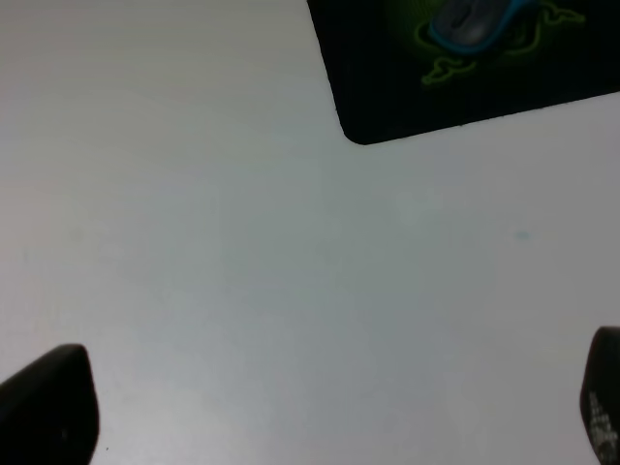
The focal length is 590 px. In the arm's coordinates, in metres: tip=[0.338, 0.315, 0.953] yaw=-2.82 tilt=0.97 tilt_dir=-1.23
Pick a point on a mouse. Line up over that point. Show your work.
Mouse: at (466, 26)
Where the gripper would land: below the image
Offset right in the image ≈ 0.114 m
Offset up in the image ≈ 0.355 m
Image right, in the arm's axes = (cos(yaw), sin(yaw)) = (cos(-2.82), sin(-2.82)) = (-0.949, -0.316)
Image up, in the arm's axes = (-sin(yaw), cos(yaw)) = (0.316, -0.949)
Move = offset right * image right + offset up * image up = 0.114 * (-0.949, -0.316) + 0.355 * (0.316, -0.949) = (0.004, -0.373) m
New position = tip + move = (0.338, 0.315) + (0.004, -0.373) = (0.342, -0.058) m
Distance to move = sqrt(0.004^2 + (-0.373)^2) = 0.373 m
Already lined up (within 0.02 m)? 0.373 >= 0.02, so no
